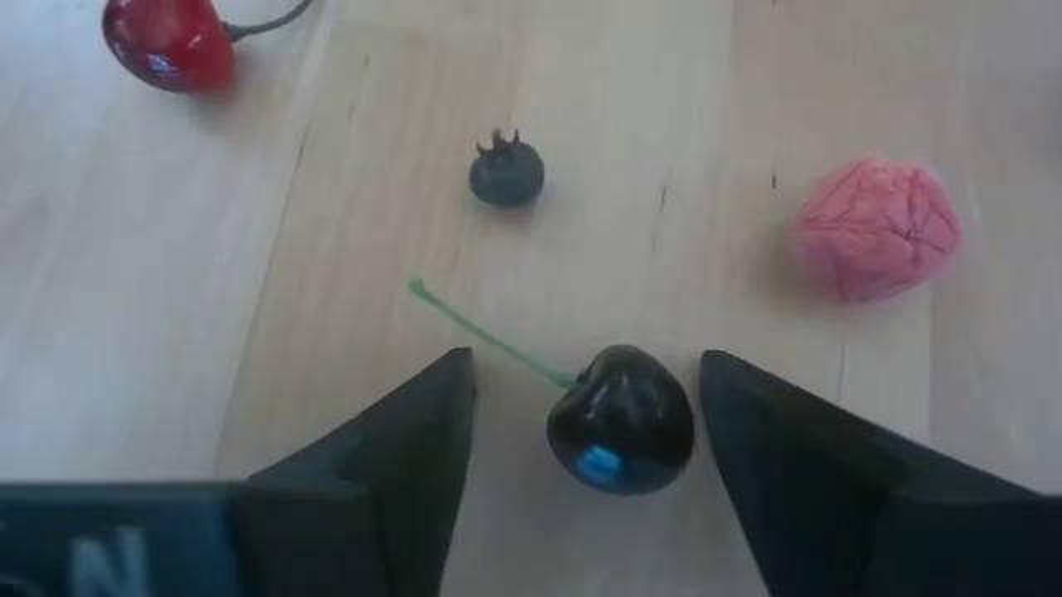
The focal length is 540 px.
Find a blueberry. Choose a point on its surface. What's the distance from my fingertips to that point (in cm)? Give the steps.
Where the fingertips would meet: at (584, 391), depth ~ 10.9 cm
Blueberry: at (505, 173), depth ~ 10.6 cm
Ahead = object depth - fingertip depth = 10.6 - 10.9 = -0.3 cm
Right of the fingertips ~ -1.6 cm
Down from the fingertips ~ -4.3 cm
Distance = sqrt(ahead**2 + right**2 + down**2) = sqrt((-0.3)**2 + (-1.6)**2 + (-4.3)**2) = 4.6 cm
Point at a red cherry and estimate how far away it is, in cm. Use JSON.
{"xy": [166, 37], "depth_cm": 10.7}
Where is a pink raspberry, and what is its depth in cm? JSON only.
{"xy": [875, 228], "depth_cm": 9.6}
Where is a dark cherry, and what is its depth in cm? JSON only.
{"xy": [621, 418], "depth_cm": 8.7}
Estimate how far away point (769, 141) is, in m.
0.120
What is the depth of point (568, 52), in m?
0.125
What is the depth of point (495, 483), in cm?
10.4
